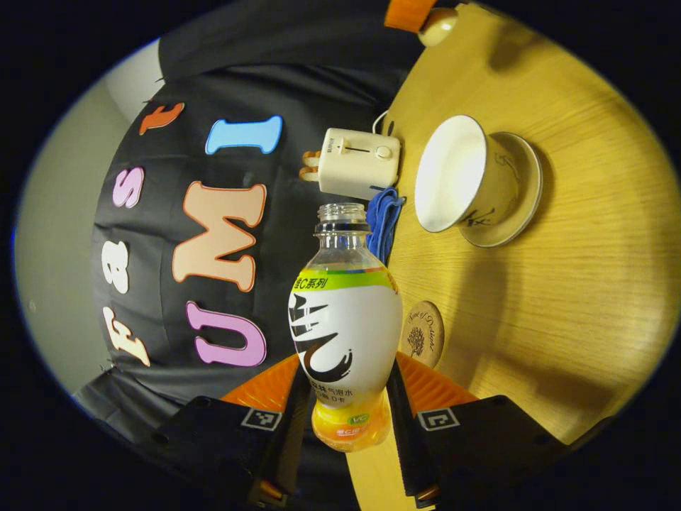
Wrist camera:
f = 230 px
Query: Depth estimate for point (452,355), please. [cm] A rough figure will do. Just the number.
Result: 15
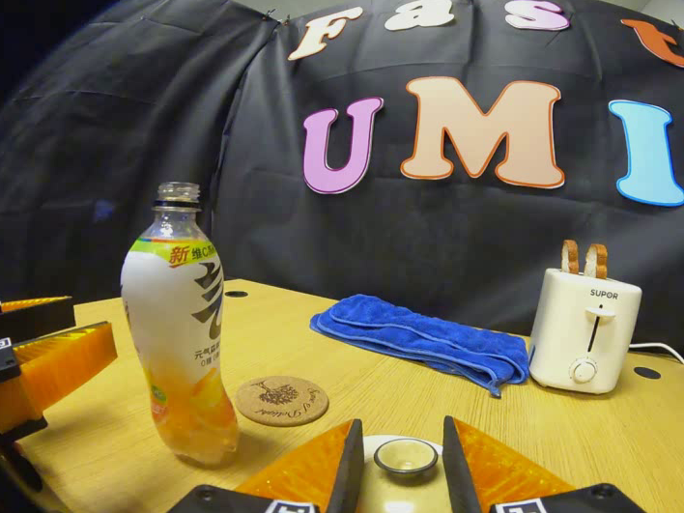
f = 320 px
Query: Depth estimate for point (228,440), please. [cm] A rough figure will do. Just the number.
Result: 17
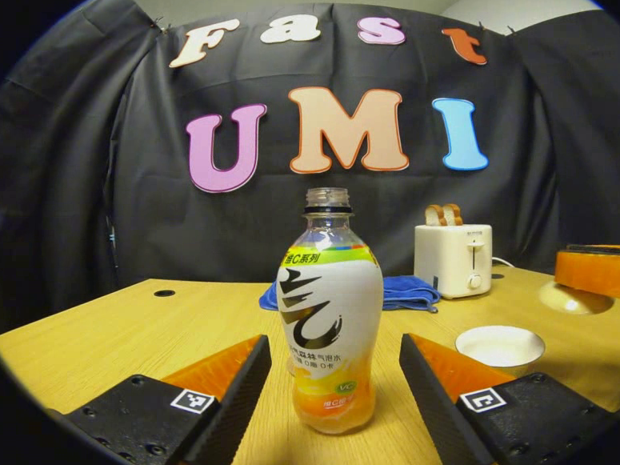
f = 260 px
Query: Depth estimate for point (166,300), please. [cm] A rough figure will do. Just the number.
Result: 48
